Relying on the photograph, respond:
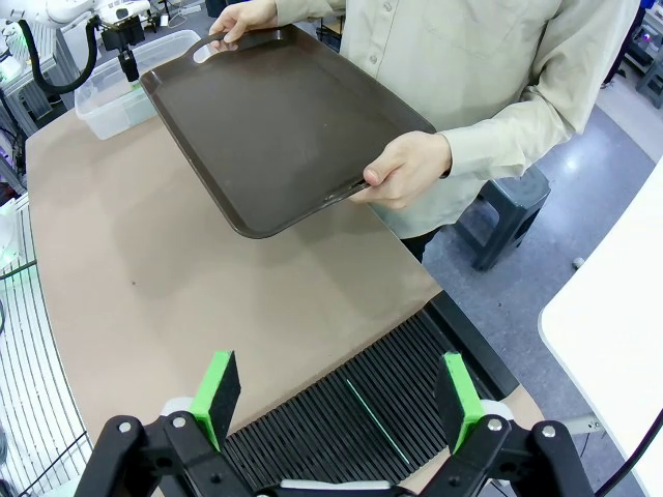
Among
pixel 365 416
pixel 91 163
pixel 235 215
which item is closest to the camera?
pixel 235 215

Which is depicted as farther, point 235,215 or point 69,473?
point 69,473

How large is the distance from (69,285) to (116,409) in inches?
9.79

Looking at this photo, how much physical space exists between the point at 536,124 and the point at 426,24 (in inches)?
8.08

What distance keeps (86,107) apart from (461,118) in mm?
809

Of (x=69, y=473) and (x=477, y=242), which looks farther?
(x=477, y=242)

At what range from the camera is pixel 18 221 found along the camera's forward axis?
768 millimetres

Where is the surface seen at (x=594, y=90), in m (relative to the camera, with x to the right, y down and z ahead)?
(0.359, -0.228, 0.381)

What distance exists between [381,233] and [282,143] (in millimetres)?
240

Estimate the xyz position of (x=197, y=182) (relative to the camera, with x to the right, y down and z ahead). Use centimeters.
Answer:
(-25.1, -13.9, 65.5)

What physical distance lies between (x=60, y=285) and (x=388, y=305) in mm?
582

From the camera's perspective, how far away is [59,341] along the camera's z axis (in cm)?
50.4

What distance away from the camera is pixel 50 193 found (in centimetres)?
64.6

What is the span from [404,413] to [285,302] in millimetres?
238

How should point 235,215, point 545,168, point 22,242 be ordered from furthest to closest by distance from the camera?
1. point 545,168
2. point 22,242
3. point 235,215

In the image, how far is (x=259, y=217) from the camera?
0.399 meters

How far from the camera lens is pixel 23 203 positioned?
79.7 centimetres

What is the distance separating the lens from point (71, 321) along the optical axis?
52.3 centimetres

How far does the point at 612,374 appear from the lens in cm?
50.1

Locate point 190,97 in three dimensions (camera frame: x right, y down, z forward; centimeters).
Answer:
(-21.4, -24.0, 49.8)

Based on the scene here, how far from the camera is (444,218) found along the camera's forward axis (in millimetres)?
722

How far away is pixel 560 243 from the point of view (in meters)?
1.615

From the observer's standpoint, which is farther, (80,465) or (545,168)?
(545,168)
